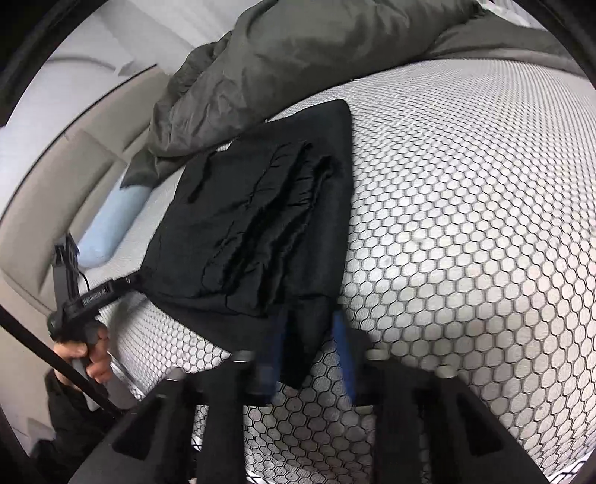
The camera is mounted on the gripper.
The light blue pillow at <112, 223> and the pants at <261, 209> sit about 30.8 in from each other.
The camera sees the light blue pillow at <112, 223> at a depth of 23.2 in.
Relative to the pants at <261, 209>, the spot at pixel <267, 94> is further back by 9.9 in.
